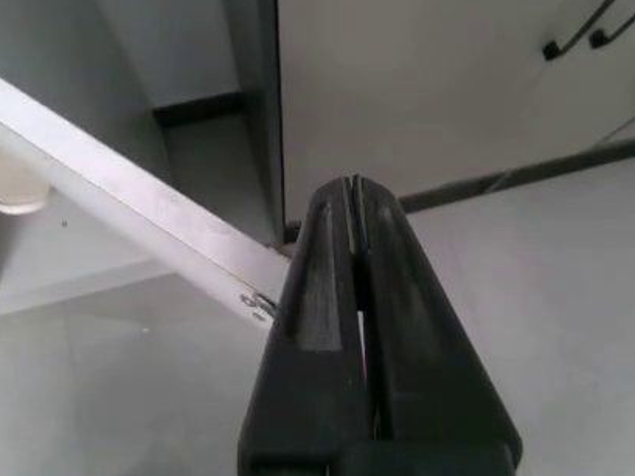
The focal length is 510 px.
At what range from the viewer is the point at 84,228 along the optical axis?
2.538 ft

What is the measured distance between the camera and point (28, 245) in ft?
2.50

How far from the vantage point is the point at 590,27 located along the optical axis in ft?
1.29

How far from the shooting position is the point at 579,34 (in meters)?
0.40

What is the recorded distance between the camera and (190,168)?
1069 mm
